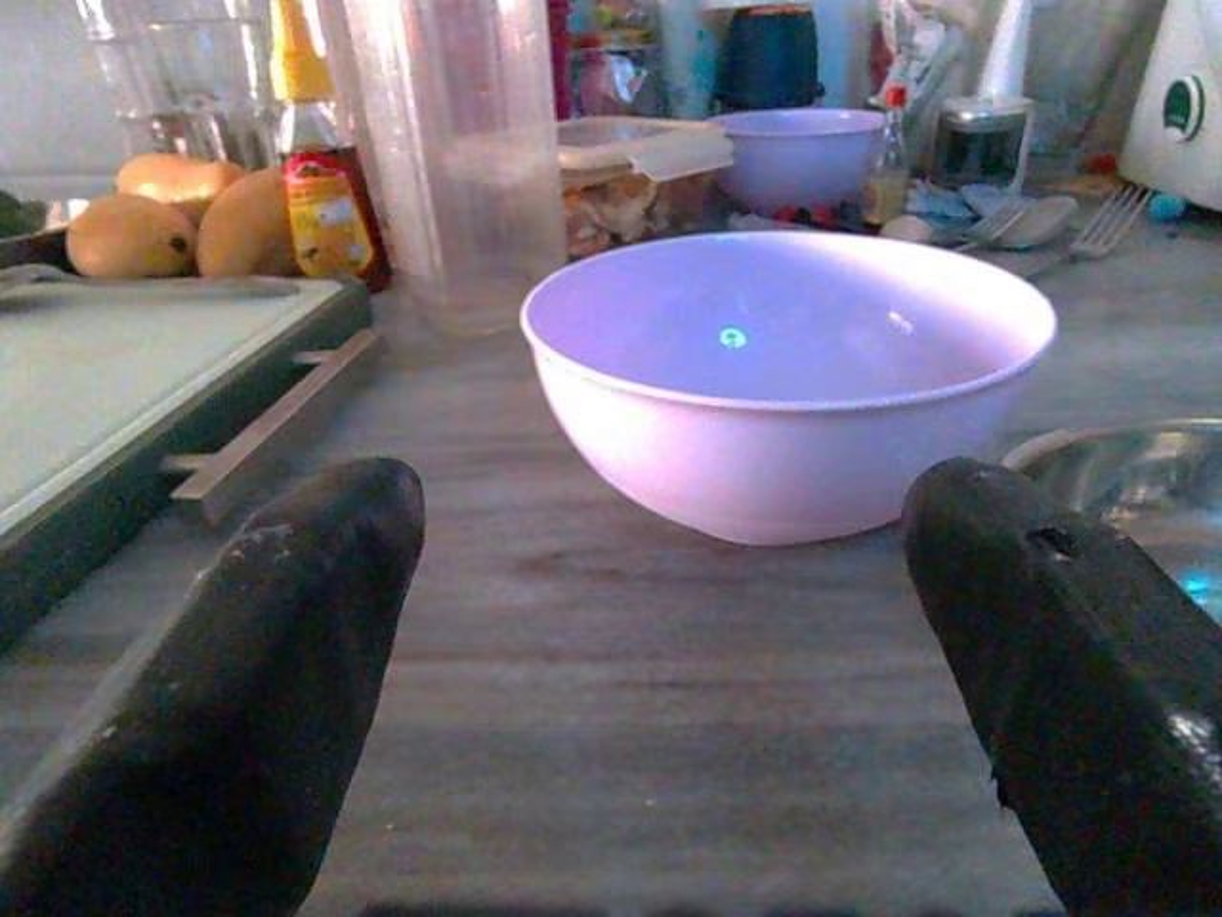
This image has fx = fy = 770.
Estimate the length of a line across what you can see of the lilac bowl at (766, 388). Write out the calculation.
Actual size ≈ 10.8 cm
Opposite edges: (543, 388), (1020, 388)
Size in the image = 1020 - 543 = 477 px
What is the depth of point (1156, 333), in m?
0.33
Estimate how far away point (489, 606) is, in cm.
19.9
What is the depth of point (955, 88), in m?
0.57
